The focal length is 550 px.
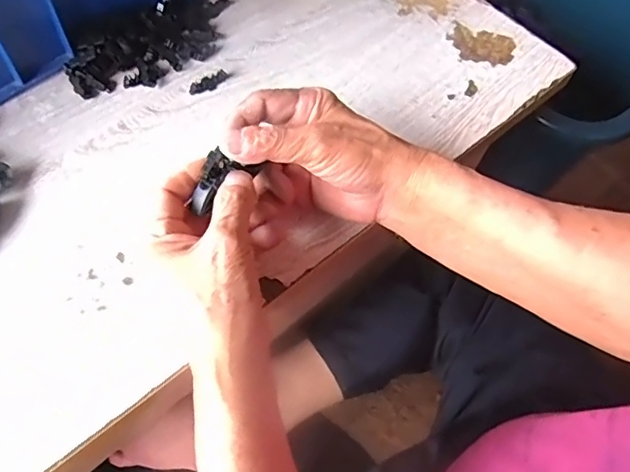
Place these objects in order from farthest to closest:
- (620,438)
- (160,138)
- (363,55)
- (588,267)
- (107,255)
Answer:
(363,55) → (160,138) → (107,255) → (588,267) → (620,438)

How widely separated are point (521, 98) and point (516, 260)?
195 mm

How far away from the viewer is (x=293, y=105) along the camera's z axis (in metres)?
0.371

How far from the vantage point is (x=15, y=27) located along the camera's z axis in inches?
16.78

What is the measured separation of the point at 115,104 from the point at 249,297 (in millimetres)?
250

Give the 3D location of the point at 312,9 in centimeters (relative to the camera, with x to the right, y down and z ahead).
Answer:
(-0.3, -21.5, 52.4)

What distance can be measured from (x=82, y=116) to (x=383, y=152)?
263mm

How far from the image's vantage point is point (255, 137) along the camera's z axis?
1.123 feet

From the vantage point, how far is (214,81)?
47.4 cm

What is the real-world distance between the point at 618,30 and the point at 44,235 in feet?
2.779

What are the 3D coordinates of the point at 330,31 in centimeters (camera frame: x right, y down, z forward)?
(1.4, -19.0, 51.4)

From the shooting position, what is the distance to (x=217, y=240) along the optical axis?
30.9 cm

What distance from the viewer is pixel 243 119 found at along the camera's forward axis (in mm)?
360

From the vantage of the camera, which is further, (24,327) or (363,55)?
(363,55)

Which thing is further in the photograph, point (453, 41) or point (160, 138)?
point (453, 41)

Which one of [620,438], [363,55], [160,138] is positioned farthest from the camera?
[363,55]

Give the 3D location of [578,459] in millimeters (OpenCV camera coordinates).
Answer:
(137, 117, 298)

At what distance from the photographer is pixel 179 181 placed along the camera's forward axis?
34.9cm

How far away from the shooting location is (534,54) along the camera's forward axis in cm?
50.4

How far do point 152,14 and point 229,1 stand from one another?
0.261 feet

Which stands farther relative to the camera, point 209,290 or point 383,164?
point 383,164

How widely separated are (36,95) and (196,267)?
0.890ft

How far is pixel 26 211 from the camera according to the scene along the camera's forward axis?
1.331 feet
